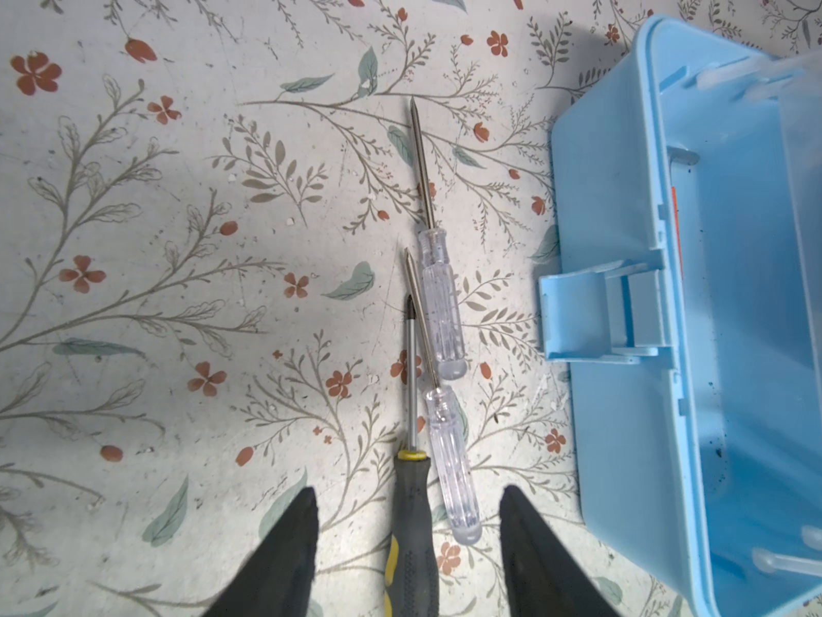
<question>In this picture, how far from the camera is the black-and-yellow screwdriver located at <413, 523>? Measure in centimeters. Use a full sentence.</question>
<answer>The black-and-yellow screwdriver located at <413, 523> appears at a camera distance of 16.0 cm.</answer>
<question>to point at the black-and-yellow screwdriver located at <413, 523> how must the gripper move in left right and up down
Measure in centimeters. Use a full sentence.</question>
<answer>The sideways and vertical offset from the gripper's axis to the black-and-yellow screwdriver located at <413, 523> is 0.4 cm to the right and 6.7 cm down.</answer>
